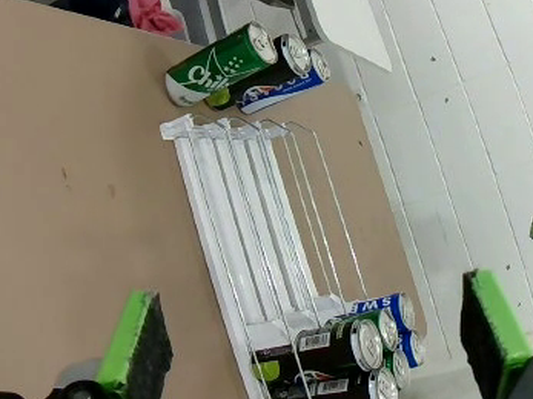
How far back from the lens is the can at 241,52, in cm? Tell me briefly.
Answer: The can at 241,52 lies at roughly 58.3cm from the camera.
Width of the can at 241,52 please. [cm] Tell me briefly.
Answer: A gripper closing on the can at 241,52 needs an opening of about 4.7cm.
